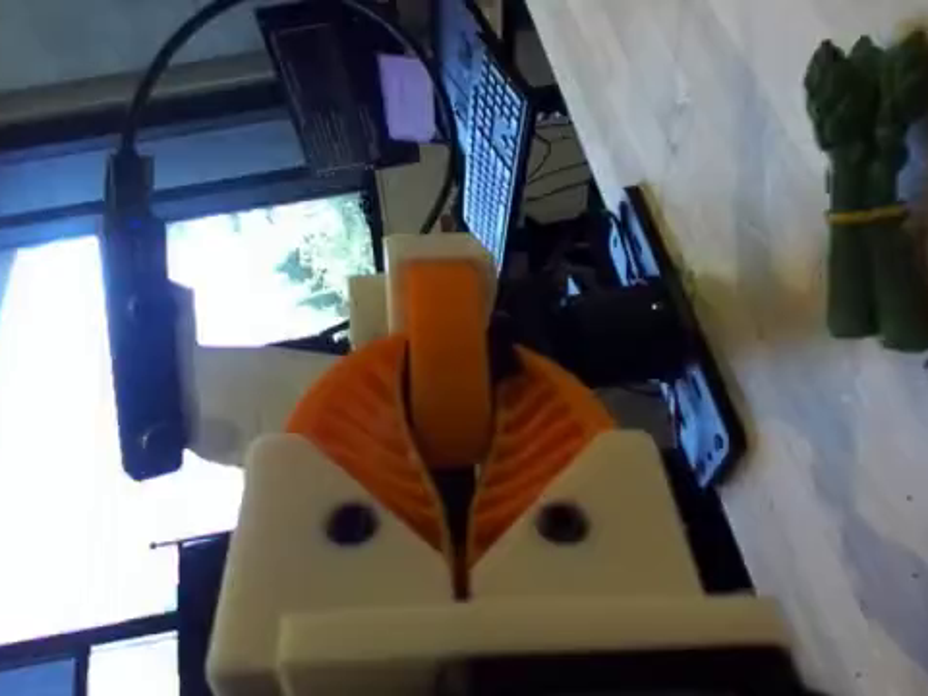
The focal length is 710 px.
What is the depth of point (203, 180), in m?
2.959
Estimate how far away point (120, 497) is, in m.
2.609
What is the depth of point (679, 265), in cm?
43.9
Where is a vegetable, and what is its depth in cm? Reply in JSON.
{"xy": [870, 194], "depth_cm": 22.7}
